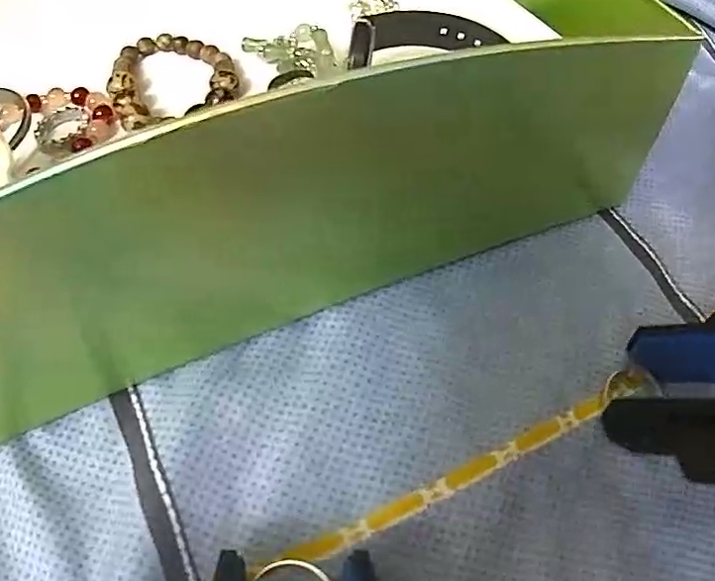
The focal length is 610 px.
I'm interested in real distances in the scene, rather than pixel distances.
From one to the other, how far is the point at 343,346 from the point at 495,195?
55 millimetres

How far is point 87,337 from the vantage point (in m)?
0.116

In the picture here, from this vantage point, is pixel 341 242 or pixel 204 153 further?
pixel 341 242

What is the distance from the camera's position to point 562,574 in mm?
121

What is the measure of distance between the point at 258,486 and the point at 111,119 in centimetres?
14.1

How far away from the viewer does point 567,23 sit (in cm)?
18.5

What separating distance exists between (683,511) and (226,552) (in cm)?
11.3

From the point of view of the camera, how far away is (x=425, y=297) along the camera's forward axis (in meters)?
0.165

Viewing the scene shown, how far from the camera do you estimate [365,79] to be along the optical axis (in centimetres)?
10.2

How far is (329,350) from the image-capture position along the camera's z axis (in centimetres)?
15.1

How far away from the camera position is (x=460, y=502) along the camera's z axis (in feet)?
0.426

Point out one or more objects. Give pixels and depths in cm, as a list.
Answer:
- light blue checked cloth [487,576]: 12.0 cm
- green box [131,302]: 11.6 cm

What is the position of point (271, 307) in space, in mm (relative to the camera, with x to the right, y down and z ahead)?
(-20, 4, 142)

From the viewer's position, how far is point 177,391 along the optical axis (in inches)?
5.53

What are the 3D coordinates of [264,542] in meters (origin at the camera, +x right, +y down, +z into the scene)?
(-0.020, 0.054, 0.121)

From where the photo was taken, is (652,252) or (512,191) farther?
(652,252)

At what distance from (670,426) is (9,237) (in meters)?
0.138
